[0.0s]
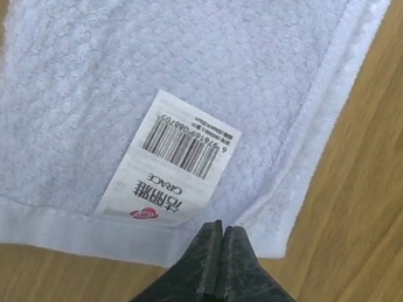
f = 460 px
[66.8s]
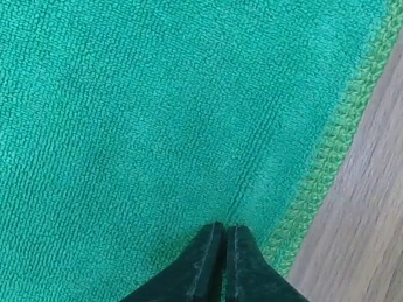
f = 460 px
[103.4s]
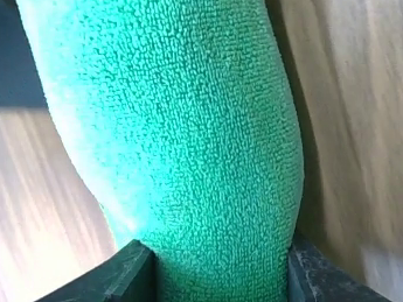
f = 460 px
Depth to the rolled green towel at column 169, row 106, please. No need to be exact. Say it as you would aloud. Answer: one hundred thirteen millimetres
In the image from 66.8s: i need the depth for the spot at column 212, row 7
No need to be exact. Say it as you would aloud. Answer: one hundred thirty-one millimetres
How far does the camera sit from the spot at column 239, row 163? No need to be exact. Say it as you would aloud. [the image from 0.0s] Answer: one hundred seventy-three millimetres
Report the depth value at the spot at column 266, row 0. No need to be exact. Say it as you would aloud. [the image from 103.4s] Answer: one hundred forty-one millimetres
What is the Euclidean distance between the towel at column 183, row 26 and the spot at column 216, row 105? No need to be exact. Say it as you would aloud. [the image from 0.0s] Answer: twenty-nine millimetres
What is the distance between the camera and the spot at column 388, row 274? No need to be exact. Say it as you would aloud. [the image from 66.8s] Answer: one hundred fifty-five millimetres
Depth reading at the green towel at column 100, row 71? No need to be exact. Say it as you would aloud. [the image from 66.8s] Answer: one hundred thirty-three millimetres
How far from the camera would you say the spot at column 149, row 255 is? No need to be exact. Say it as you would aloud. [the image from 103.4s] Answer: one hundred fifteen millimetres
